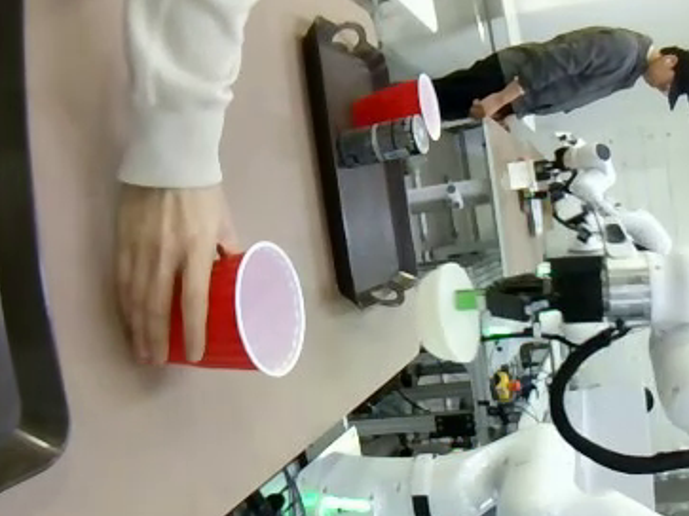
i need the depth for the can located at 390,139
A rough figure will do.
88 centimetres

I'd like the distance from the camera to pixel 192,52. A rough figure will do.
44 centimetres

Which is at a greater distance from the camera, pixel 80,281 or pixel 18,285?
pixel 80,281

